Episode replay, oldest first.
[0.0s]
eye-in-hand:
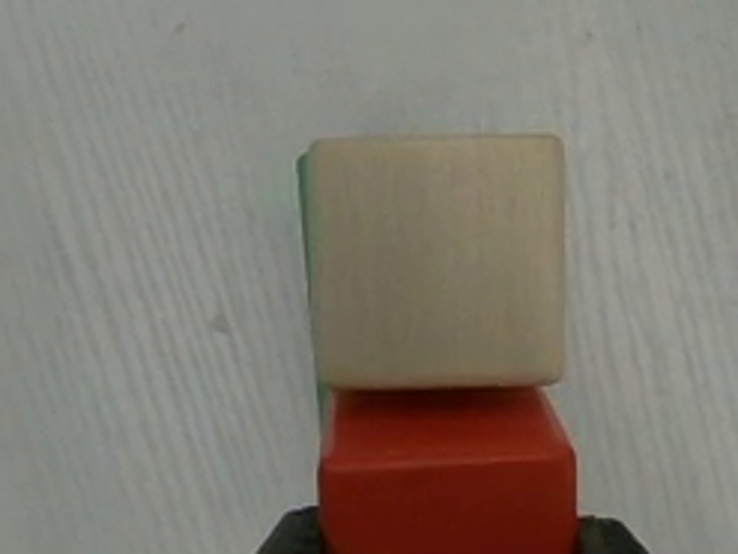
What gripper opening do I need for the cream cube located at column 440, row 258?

3.1 centimeters or so.

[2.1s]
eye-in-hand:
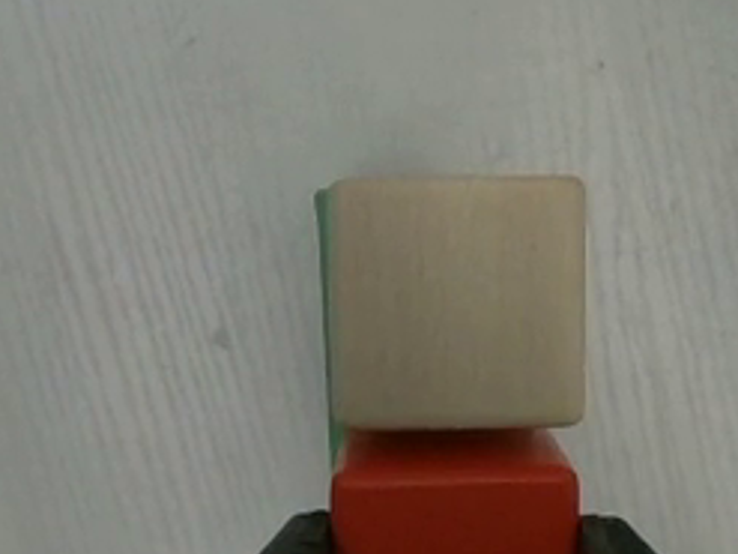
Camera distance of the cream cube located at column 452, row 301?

Approximately 13.9 centimeters.

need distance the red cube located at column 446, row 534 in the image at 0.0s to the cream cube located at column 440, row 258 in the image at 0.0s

They're about 3.3 centimeters apart.

